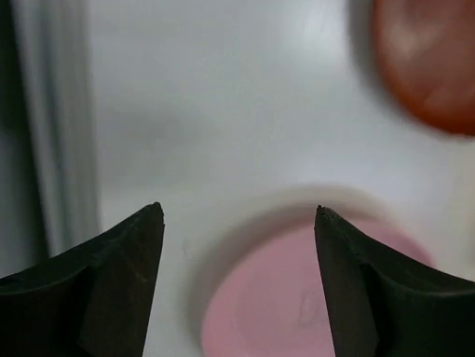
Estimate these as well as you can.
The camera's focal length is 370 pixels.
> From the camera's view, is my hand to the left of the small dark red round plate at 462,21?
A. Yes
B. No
A
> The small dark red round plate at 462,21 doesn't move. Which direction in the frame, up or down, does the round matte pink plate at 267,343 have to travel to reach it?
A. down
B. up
B
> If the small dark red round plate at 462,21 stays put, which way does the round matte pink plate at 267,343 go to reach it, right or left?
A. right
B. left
A
